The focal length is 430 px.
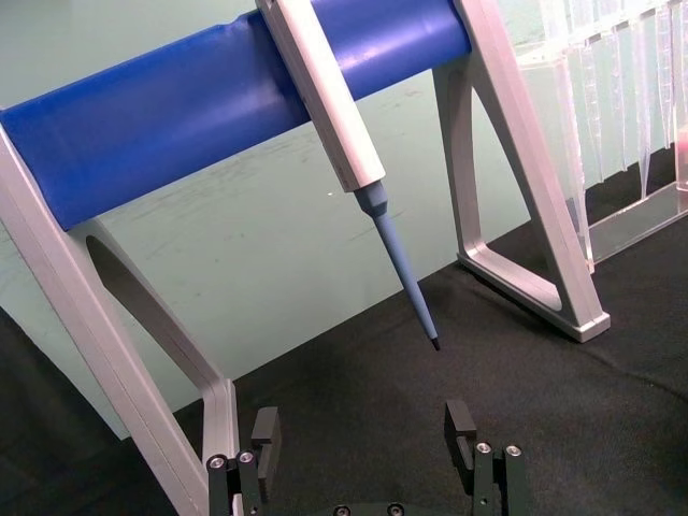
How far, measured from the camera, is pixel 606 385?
262mm

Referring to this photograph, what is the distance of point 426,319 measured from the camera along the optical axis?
0.261 metres

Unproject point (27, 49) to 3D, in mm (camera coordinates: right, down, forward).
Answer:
(-386, -245, 510)

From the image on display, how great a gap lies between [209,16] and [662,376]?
62.7 centimetres

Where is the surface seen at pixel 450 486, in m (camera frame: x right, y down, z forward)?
(0.061, 0.137, 0.245)

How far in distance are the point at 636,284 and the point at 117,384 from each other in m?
0.366

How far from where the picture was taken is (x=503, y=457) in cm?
14.3

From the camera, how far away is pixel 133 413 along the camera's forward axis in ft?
0.801

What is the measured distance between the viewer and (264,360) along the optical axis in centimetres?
74.3

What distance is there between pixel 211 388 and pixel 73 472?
0.469ft

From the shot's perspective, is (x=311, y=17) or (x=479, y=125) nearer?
(x=311, y=17)

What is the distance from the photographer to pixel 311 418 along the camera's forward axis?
13.03 inches

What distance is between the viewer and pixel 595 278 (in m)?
0.344

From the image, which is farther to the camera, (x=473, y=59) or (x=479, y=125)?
(x=479, y=125)

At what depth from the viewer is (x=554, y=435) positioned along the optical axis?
0.807 feet

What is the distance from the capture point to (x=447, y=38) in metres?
0.252

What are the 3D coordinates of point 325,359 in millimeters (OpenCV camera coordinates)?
(-19, 99, 388)

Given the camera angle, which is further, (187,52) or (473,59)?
(473,59)

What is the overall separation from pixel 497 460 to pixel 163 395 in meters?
0.681

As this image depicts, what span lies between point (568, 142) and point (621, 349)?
155mm

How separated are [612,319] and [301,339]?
539mm

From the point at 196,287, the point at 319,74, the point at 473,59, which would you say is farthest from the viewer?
the point at 196,287

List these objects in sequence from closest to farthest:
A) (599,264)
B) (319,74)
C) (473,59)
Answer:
1. (319,74)
2. (473,59)
3. (599,264)
